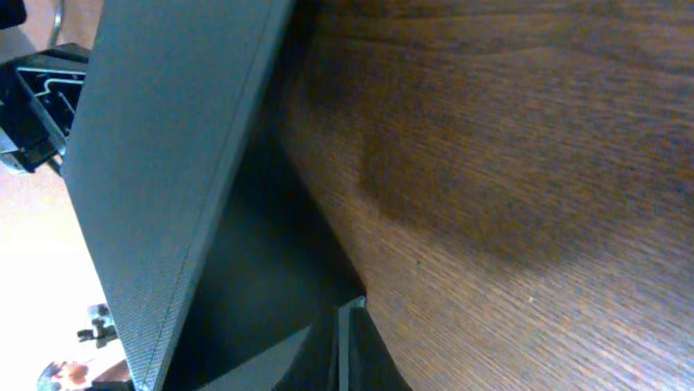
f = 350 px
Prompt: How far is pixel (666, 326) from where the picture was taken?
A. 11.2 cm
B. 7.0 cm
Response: B

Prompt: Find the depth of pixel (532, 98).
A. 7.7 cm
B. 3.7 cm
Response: A

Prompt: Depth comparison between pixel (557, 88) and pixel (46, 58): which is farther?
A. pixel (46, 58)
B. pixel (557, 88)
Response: A

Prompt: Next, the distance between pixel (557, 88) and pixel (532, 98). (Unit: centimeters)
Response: 0.5 cm

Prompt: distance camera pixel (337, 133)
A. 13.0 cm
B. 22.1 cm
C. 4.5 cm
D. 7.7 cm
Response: A

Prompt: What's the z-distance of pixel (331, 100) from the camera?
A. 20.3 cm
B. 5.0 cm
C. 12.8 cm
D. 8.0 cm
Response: C

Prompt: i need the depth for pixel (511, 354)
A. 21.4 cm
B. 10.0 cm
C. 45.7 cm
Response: B

